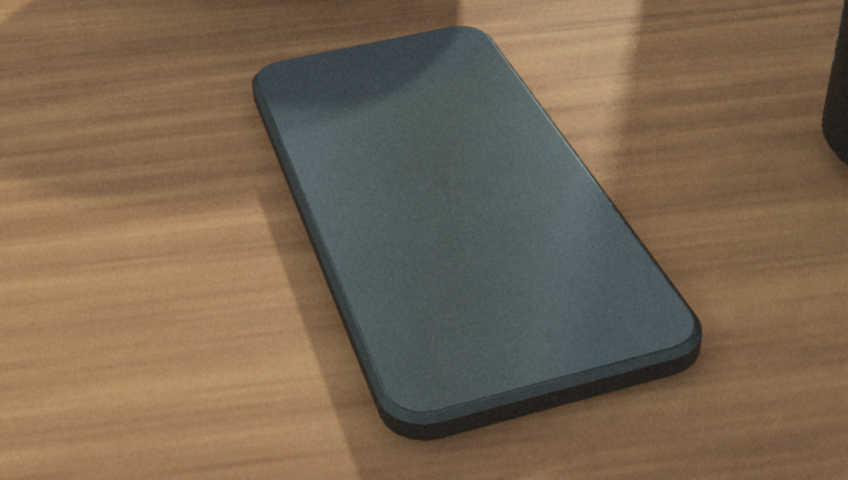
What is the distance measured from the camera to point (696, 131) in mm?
345

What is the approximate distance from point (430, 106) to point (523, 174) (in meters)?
0.041

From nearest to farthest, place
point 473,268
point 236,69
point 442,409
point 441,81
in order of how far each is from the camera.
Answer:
point 442,409 < point 473,268 < point 441,81 < point 236,69

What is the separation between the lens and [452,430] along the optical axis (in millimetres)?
259

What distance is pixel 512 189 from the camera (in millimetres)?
315

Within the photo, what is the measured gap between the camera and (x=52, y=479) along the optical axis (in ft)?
0.846

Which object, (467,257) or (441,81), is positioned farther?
(441,81)

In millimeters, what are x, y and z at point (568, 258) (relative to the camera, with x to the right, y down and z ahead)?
(34, 4, 293)

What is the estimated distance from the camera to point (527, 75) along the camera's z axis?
37.2 centimetres

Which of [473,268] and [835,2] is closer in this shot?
[473,268]

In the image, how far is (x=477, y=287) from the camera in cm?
28.6

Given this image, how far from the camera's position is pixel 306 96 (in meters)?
0.353

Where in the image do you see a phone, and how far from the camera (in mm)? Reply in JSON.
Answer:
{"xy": [465, 235], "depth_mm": 301}

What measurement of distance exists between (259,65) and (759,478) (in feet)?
0.676

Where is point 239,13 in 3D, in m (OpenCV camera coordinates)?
(-0.061, -0.075, 0.410)

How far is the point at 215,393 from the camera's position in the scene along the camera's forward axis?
0.275 meters

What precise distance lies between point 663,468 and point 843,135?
11.4cm

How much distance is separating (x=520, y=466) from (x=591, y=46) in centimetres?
17.0
